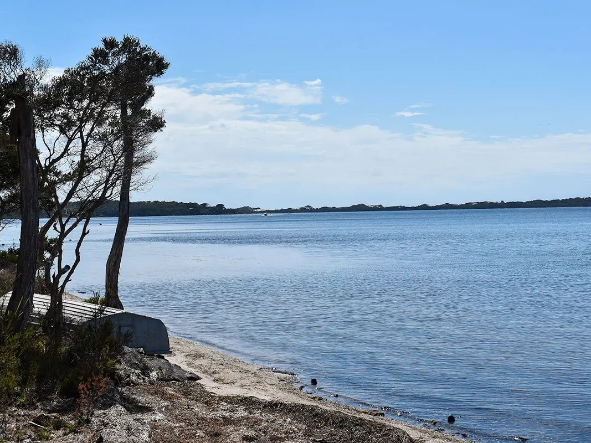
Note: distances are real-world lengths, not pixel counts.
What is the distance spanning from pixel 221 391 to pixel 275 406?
1.66 meters

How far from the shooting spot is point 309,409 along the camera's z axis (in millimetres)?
8969

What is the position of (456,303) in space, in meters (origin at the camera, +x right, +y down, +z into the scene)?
(6.18, 3.13, 25.15)

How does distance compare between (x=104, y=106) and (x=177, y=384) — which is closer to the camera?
(x=177, y=384)

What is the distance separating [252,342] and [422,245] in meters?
54.3

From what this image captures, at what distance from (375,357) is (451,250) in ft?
155

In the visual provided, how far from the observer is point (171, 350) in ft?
47.3

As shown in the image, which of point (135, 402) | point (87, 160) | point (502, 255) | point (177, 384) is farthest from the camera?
point (502, 255)

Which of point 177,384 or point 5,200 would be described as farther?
point 5,200

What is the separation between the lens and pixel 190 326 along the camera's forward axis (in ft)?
65.2

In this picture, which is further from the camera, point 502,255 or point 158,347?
point 502,255

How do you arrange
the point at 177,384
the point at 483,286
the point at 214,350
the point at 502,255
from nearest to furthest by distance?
1. the point at 177,384
2. the point at 214,350
3. the point at 483,286
4. the point at 502,255

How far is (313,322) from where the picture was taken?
804 inches

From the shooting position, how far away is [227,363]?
1376 cm

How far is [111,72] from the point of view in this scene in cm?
1342

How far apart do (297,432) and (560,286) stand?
25.4 metres

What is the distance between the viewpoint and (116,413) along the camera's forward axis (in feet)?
25.6

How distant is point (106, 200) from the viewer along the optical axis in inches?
512

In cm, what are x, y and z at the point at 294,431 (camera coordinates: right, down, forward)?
(-1, 264, 821)

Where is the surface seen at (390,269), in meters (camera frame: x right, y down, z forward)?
(5.78, 2.96, 39.94)

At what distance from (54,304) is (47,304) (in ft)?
6.77

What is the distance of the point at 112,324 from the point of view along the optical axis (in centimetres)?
1020

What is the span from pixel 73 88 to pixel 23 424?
705cm
